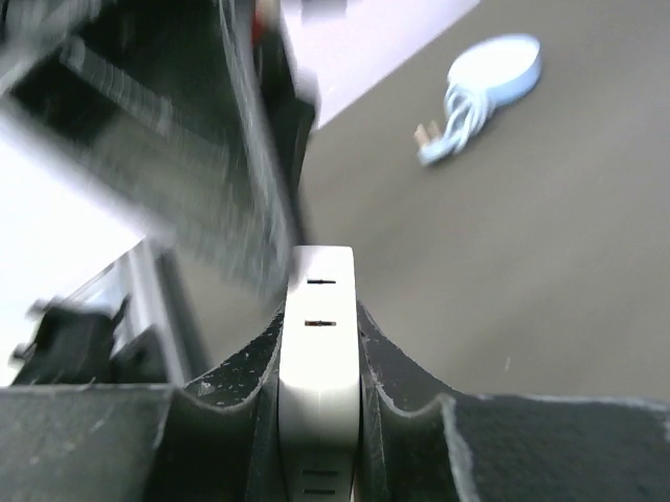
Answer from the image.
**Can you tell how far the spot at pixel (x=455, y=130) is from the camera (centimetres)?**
46.6 centimetres

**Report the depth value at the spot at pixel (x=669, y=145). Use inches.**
14.1 inches

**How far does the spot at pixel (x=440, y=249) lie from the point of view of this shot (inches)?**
15.8 inches

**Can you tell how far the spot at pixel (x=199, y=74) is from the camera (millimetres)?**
108 millimetres

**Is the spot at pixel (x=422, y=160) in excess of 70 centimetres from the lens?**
No

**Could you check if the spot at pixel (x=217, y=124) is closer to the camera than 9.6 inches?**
Yes

